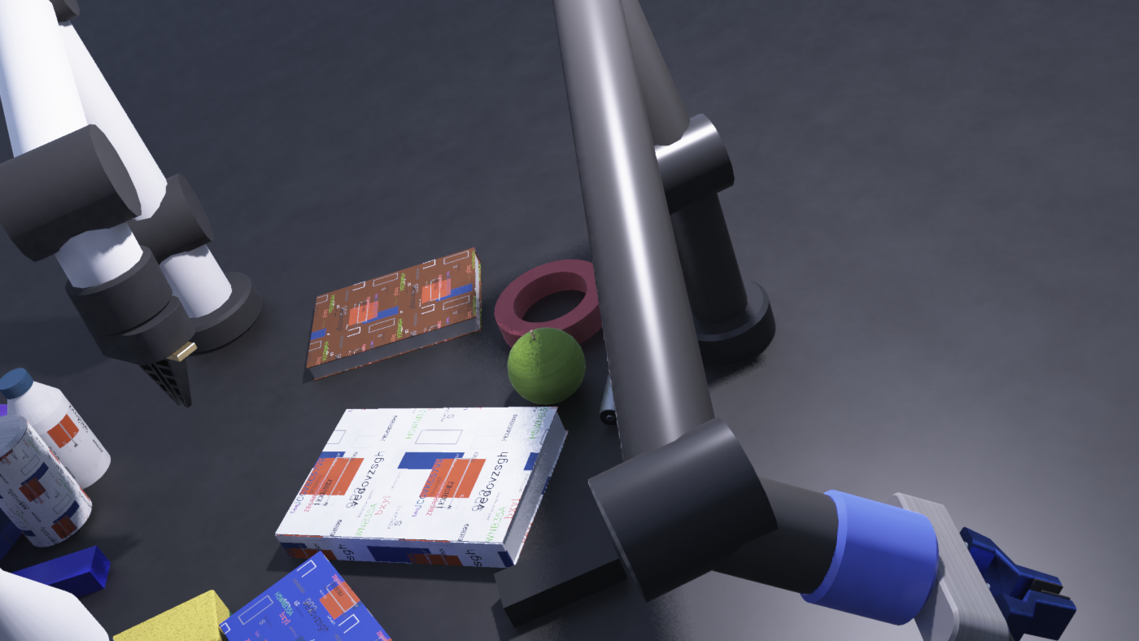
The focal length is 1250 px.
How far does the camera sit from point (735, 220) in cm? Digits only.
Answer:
126.3
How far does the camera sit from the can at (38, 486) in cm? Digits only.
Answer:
116.4
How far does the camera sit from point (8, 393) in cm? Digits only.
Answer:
119.7
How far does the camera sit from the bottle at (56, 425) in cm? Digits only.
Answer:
121.9
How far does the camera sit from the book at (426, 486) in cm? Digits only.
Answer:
105.5
